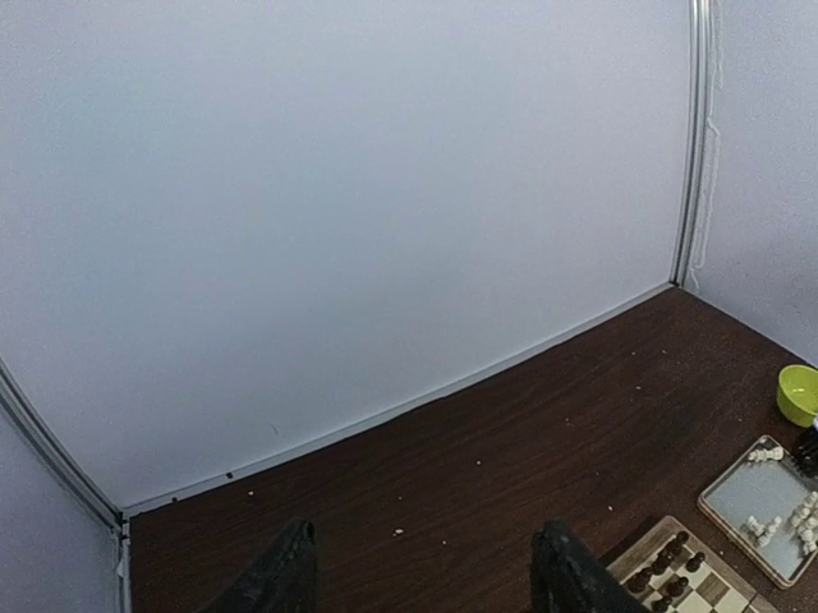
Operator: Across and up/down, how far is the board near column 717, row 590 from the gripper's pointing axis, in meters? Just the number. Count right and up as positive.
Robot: [0.298, -0.289]
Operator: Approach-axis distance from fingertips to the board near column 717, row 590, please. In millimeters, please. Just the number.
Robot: 104
